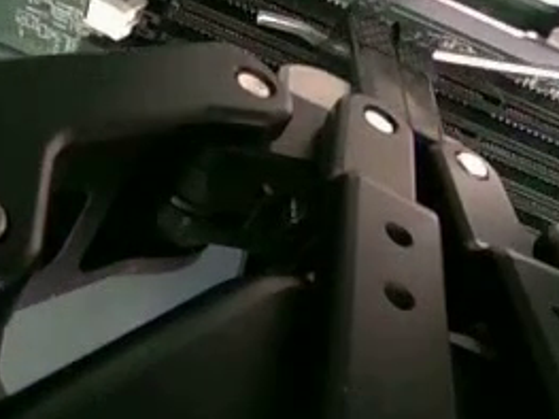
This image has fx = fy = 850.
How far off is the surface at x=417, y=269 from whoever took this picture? ~0.088 m
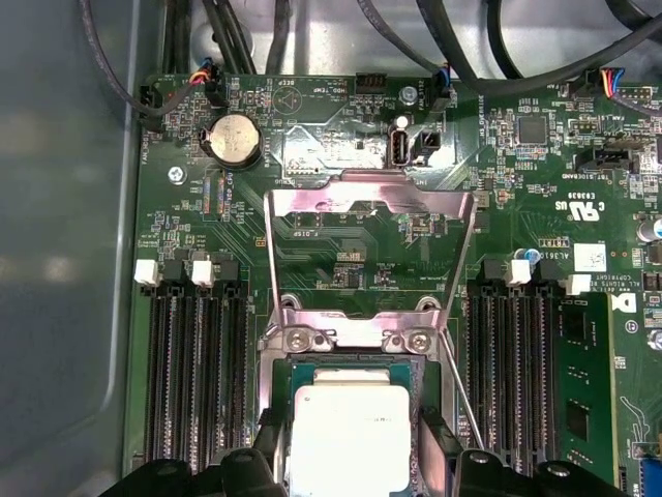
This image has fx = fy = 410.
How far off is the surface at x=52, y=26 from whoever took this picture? ~0.119 m
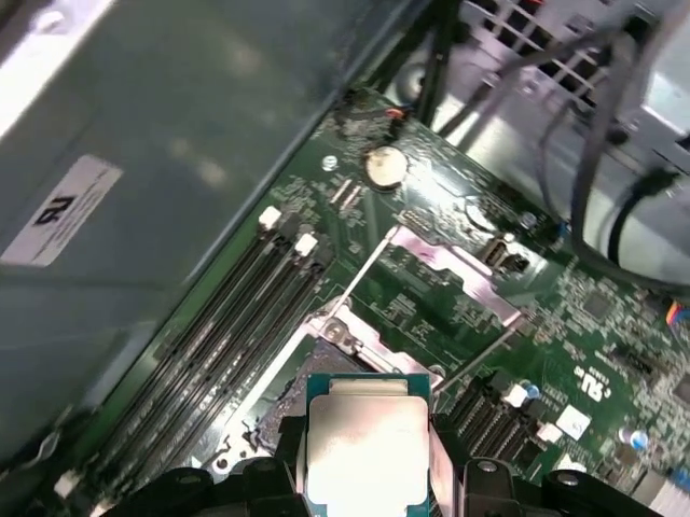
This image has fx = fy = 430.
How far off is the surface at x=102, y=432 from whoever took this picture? ~0.201 m
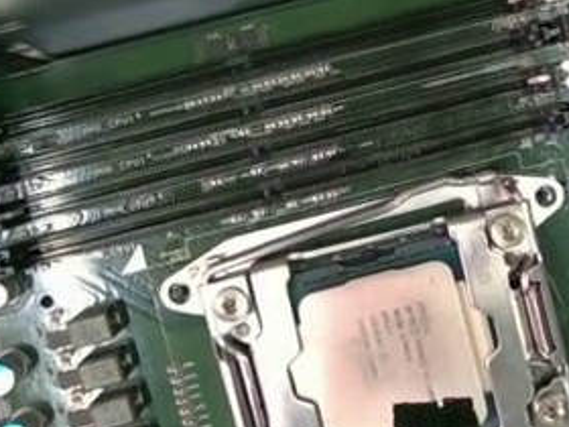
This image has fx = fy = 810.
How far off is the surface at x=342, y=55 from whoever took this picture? ~0.196 m
